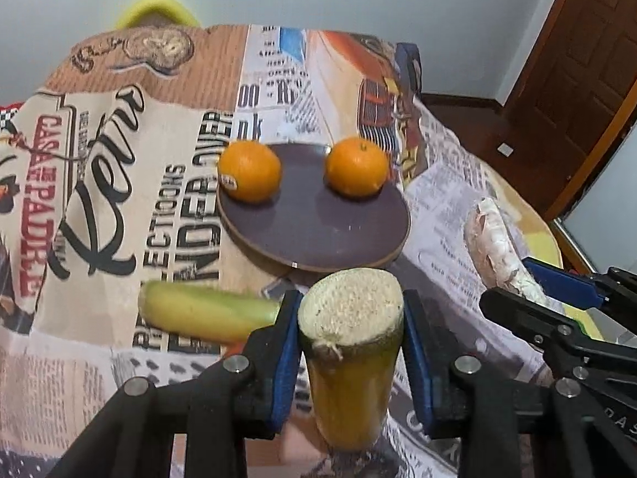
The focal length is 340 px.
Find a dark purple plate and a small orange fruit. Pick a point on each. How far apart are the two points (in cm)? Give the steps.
Dark purple plate: at (308, 227), depth: about 32.7 cm
Small orange fruit: at (249, 169), depth: about 29.3 cm
Gap across the image: about 7.2 cm
Depth gap = 32.7 - 29.3 = 3.4 cm
Straight-line distance = sqrt(gap across the image^2 + depth gap^2) = sqrt(7.2^2 + 3.4^2) = 8.0 cm
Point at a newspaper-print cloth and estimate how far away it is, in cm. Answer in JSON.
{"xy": [90, 199], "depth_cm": 25.4}
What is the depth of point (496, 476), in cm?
4.4
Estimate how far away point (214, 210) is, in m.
0.304
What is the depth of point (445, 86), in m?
1.910
